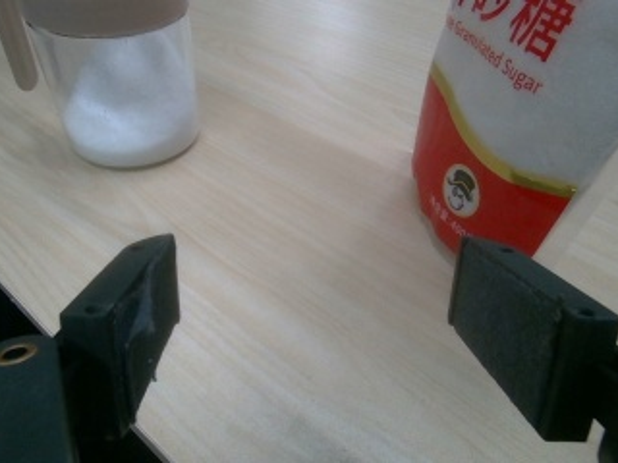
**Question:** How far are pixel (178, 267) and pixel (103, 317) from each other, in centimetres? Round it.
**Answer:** about 13 cm

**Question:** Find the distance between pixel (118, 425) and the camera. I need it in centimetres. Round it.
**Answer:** about 6 cm

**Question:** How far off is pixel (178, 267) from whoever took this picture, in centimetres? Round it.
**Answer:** about 19 cm

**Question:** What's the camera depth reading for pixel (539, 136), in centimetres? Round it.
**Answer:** about 14 cm

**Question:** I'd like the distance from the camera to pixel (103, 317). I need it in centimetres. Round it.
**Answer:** about 6 cm

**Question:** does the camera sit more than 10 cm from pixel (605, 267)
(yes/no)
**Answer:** yes

